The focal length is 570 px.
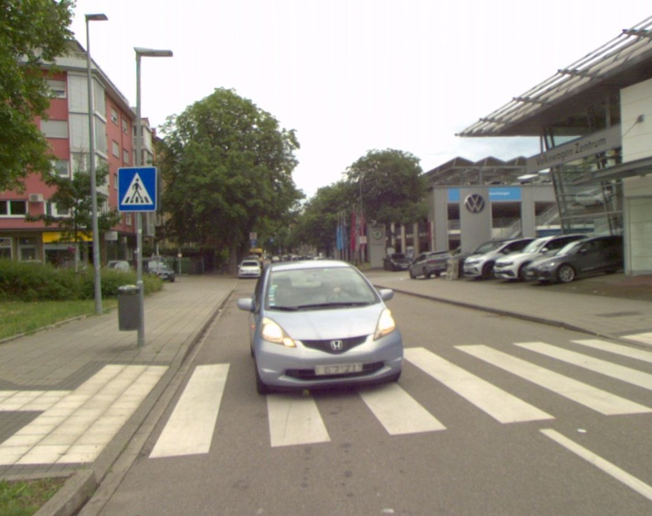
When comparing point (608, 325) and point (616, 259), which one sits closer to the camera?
point (608, 325)

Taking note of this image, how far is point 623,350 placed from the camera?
348 inches

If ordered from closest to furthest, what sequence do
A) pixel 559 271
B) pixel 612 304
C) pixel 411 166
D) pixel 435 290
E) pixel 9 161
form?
pixel 612 304 < pixel 9 161 < pixel 559 271 < pixel 435 290 < pixel 411 166

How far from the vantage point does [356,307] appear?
7779 mm

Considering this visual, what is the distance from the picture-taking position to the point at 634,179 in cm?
1796

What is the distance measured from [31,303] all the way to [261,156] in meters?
32.4

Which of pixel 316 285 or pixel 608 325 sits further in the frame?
pixel 608 325

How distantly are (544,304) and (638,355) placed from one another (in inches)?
271

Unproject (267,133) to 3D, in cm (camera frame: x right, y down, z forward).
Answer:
(-519, -1108, 5087)

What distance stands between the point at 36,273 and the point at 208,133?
1188 inches

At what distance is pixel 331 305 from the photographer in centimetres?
821

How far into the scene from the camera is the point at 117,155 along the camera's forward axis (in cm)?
4907

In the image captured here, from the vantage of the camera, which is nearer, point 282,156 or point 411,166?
point 411,166

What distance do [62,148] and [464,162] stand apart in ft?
114

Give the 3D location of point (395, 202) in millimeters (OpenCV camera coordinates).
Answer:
(6038, -4657, 48435)

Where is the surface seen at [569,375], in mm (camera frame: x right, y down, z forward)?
(3158, 1520, 7238)

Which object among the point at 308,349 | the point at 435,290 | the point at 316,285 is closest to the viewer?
the point at 308,349

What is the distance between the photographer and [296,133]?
175ft

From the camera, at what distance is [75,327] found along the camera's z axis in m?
14.1

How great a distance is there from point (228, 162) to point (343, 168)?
11.3m

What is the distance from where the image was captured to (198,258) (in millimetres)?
53106

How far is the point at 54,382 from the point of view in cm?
786

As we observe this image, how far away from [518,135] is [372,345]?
25133 mm
